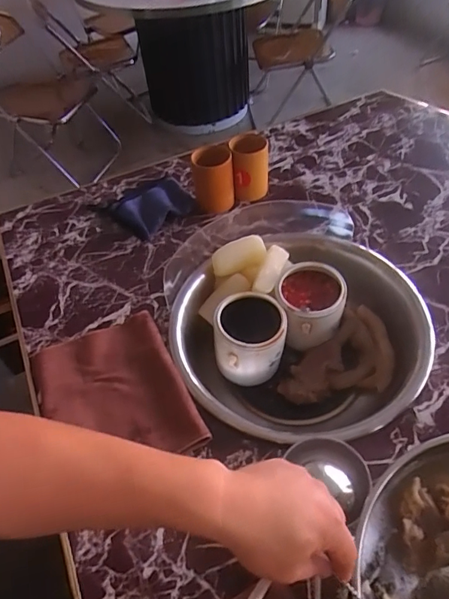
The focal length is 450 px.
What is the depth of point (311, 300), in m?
0.80
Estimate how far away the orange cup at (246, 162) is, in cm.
97.4
